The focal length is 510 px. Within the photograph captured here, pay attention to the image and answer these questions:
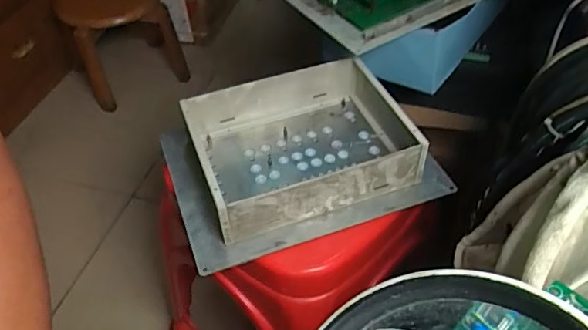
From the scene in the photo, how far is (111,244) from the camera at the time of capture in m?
1.166

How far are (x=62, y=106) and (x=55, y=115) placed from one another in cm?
2.9

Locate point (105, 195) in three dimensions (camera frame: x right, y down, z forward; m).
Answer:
(-0.440, 0.071, 1.198)

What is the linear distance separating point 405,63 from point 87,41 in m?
0.868

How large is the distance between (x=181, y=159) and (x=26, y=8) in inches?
36.43

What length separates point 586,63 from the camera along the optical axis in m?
0.442

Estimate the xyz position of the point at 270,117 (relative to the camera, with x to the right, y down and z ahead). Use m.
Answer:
(-0.031, -0.063, 0.677)

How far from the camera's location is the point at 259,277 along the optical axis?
1.844 ft

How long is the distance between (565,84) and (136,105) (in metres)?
1.197

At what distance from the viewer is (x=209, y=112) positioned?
0.637 m

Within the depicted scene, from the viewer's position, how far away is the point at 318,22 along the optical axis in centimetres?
65.1

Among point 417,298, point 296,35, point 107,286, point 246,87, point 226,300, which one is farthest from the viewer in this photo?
point 296,35

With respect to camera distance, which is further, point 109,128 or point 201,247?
point 109,128

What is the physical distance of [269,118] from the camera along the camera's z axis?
677 millimetres

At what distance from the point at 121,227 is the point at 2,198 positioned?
910 millimetres

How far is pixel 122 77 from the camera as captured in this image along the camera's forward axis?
1446 mm

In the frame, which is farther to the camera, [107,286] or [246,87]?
[107,286]

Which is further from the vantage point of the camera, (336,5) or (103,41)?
(103,41)

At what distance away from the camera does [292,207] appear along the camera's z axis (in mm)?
540

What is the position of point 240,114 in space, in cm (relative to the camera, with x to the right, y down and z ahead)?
(-6.9, -6.5, 65.8)

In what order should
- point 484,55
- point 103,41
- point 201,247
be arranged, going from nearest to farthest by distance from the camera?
point 201,247 < point 484,55 < point 103,41

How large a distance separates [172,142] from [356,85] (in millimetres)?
250

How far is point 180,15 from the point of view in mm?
1460
